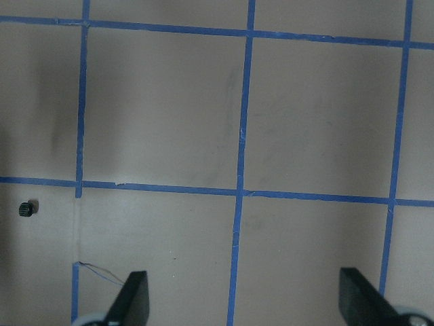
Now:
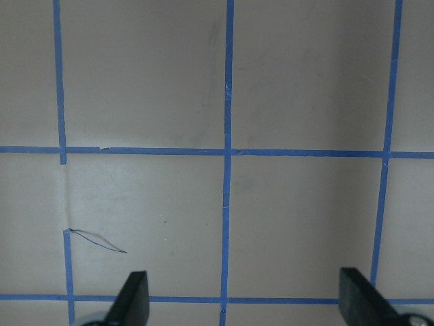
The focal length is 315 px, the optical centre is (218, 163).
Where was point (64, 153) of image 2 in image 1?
[80, 187]
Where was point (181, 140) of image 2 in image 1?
[195, 179]
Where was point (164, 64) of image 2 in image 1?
[183, 107]
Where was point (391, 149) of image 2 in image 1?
[396, 197]
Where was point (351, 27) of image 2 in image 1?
[360, 81]
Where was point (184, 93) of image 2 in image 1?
[200, 135]
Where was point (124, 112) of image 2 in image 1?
[141, 150]
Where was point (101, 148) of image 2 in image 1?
[116, 183]
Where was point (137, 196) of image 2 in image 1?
[148, 232]
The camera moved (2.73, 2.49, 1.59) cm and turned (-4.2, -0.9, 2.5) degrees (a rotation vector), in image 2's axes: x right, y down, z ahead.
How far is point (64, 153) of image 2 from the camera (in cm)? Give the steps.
Same point in image 1: (80, 187)
Lens distortion: small
With the camera's turn undone = (80, 187) rotated by (4.2, 0.9, -2.5) degrees = (87, 170)
Shift in x = 87 - 64 = 23 px
Pixels from centre = 87 - 218 = -131 px
Depth = (focal length * move right - pixels from centre * move ahead) / shift = (315 * 2.73 - (-131) * 1.59) / 23 = (859.95 - (-208.29)) / 23 = 1068.24 / 23 = 46.4 cm
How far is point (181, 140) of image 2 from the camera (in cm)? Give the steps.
Same point in image 1: (195, 179)
Lens distortion: small
With the camera's turn undone = (195, 179) rotated by (4.2, 0.9, -2.5) degrees = (200, 157)
Shift in x = 200 - 181 = 19 px
Pixels from centre = 200 - 218 = -18 px
Depth = (focal length * move right - pixels from centre * move ahead) / shift = (315 * 2.73 - (-18) * 1.59) / 19 = (859.95 - (-28.62)) / 19 = 888.57 / 19 = 46.8 cm
